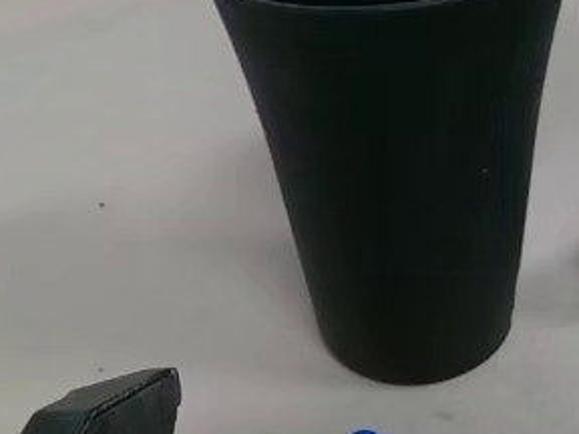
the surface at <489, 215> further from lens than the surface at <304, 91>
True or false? true
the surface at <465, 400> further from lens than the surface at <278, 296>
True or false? false
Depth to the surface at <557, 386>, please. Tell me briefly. That's 19.3 cm.
